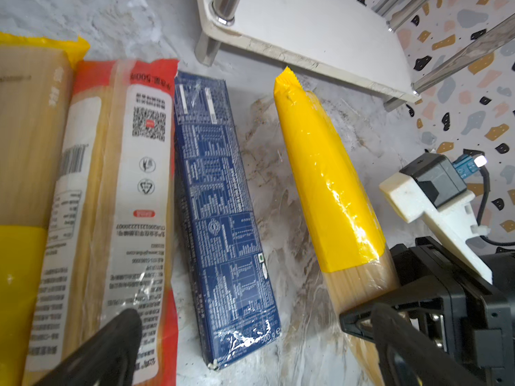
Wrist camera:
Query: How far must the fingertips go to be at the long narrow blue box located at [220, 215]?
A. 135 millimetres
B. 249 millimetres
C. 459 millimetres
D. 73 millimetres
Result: A
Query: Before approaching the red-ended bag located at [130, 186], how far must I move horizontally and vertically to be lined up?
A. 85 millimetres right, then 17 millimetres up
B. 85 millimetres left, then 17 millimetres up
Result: B
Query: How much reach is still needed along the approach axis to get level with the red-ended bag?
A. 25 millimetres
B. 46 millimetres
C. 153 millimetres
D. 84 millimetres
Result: D
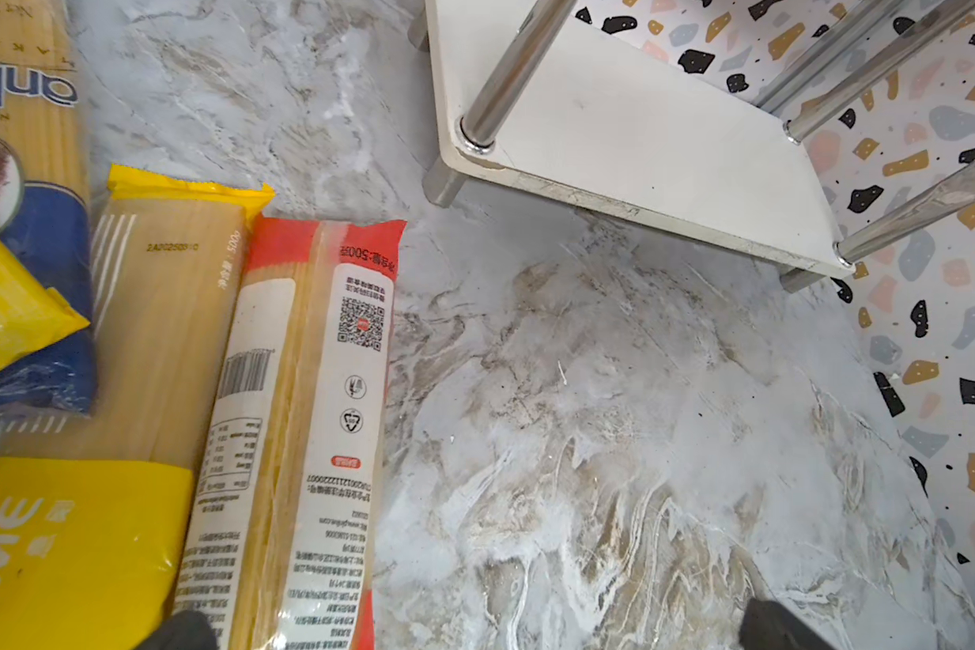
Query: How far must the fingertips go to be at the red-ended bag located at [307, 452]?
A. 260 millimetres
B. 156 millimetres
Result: B
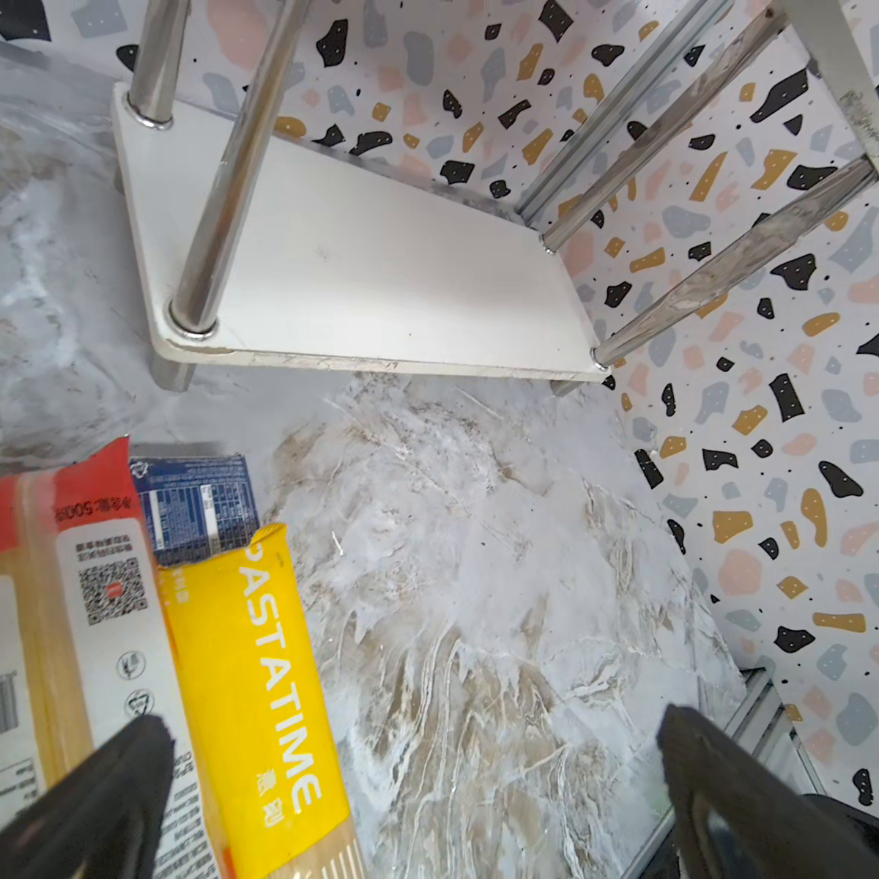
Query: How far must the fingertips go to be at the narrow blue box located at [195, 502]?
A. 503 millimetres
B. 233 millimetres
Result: B
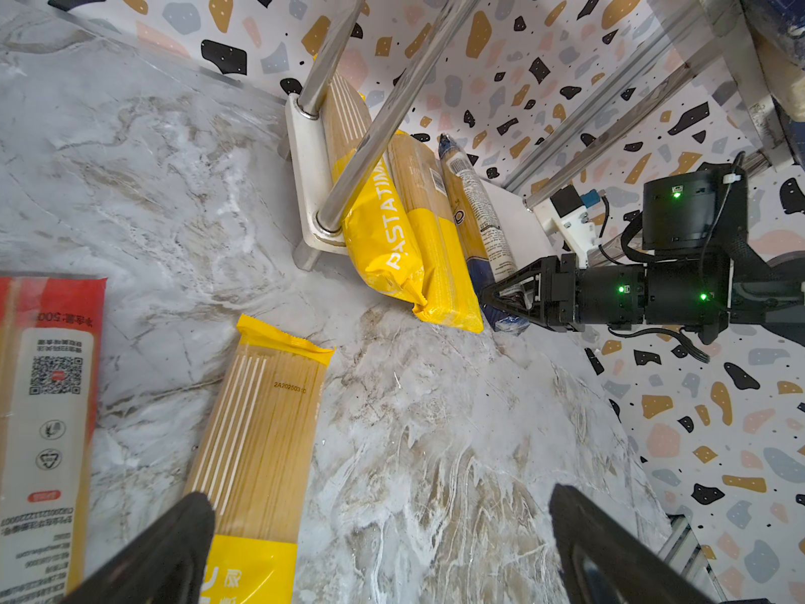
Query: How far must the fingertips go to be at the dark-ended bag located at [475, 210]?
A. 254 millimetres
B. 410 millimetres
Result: B
